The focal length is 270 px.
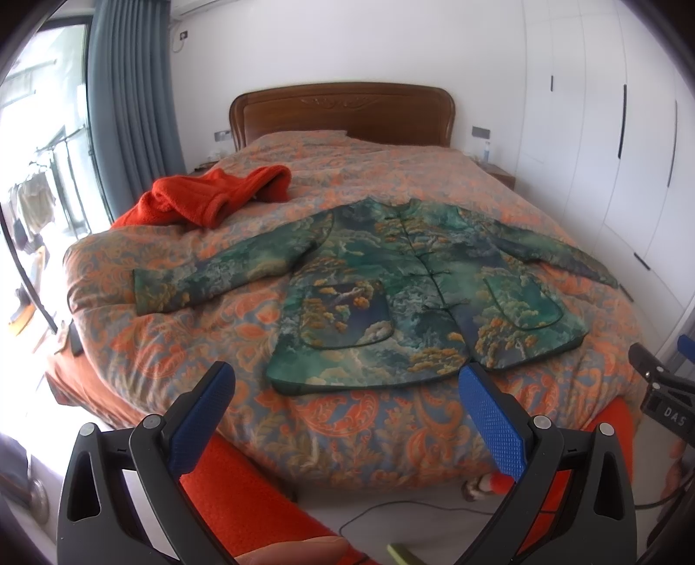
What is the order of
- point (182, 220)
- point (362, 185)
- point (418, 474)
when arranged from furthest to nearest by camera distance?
point (362, 185)
point (182, 220)
point (418, 474)

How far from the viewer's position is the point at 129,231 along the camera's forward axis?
54.2 centimetres

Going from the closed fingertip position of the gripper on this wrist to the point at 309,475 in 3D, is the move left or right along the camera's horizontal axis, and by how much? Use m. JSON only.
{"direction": "left", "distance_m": 0.045}

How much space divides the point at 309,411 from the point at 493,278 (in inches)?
15.86

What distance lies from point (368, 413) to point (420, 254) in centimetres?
38.4

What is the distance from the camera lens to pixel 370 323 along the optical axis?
39.3 cm

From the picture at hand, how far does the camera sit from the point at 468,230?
0.656m

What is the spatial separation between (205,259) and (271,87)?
6.267 feet

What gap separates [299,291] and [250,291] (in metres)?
0.107

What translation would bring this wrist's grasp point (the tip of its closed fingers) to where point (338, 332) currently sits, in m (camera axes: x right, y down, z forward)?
(-0.009, 0.028, 0.252)

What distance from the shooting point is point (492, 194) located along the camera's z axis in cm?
95.8

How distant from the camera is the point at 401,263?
1.736 ft

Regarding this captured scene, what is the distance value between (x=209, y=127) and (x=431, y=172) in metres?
1.940

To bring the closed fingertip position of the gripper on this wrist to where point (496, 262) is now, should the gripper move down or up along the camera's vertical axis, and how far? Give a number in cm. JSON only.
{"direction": "up", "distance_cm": 9.3}

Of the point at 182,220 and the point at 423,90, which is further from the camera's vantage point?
the point at 423,90

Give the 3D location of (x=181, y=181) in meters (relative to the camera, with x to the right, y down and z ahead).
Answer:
(-0.533, -0.350, 0.712)

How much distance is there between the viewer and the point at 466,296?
430 millimetres

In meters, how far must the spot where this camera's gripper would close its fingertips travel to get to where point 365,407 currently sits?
0.220

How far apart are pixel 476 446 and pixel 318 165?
1.428m

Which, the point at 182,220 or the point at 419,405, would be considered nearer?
the point at 419,405

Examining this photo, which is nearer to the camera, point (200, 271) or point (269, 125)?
point (200, 271)

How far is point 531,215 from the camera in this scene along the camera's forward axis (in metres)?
0.779

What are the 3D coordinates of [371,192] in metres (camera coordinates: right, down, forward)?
(0.095, -0.343, 0.915)

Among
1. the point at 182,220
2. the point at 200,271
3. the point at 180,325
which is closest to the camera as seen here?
the point at 180,325

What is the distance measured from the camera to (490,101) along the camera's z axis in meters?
1.664

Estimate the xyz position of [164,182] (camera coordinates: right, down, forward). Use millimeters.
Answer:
(-577, -340, 673)

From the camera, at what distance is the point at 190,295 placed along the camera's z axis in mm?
451
